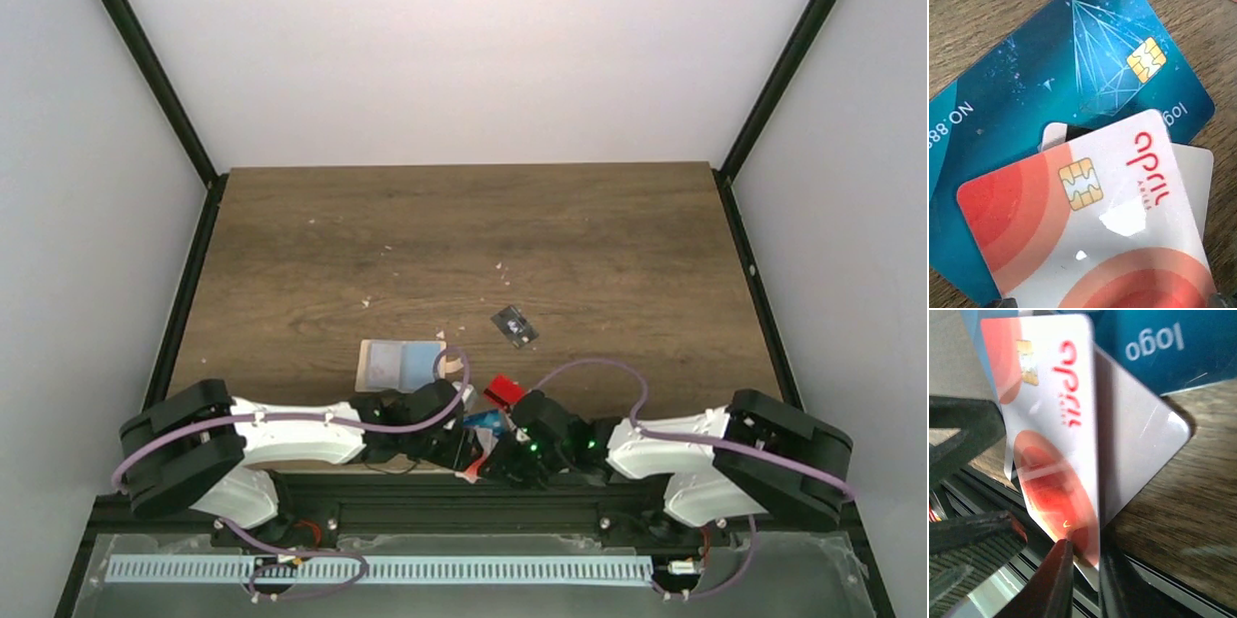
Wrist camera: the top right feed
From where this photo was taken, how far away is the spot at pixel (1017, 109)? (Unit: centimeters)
9.7 centimeters
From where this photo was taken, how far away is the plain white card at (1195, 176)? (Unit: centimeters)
11.9 centimeters
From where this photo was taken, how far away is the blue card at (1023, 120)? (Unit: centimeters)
9.7 centimeters
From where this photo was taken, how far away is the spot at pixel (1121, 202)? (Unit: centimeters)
10.3 centimeters
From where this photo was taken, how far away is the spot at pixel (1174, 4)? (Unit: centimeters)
11.5 centimeters
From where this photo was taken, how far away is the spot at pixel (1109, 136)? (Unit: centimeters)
10.1 centimeters
